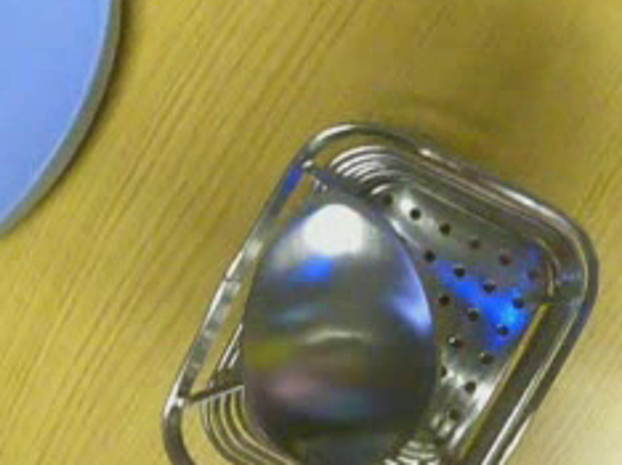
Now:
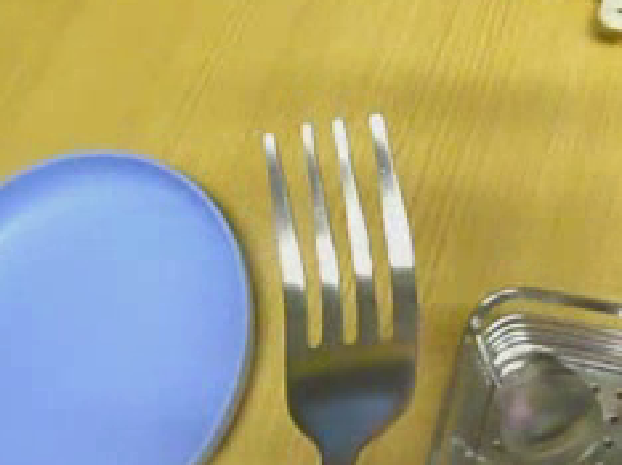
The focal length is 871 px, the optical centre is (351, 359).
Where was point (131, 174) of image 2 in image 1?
out of view
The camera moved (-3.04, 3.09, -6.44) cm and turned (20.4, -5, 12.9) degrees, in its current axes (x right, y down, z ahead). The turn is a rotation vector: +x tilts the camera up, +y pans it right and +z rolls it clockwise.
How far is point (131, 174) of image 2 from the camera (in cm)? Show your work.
Same point in image 1: out of view, so can't triangulate
Depth ~ 40.3 cm
